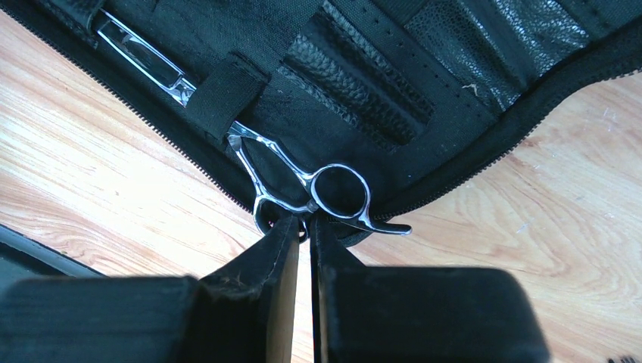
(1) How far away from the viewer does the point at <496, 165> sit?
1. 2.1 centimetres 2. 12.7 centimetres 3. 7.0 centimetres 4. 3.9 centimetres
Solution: 2
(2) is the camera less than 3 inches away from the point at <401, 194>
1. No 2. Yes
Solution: 1
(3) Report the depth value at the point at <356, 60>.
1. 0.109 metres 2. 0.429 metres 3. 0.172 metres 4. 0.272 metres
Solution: 1
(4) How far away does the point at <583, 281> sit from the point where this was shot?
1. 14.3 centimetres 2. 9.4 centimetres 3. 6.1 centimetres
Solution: 1
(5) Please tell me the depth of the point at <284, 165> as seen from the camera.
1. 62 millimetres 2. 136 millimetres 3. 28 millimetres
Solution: 2
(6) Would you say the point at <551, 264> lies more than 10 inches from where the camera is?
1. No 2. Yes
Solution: 1
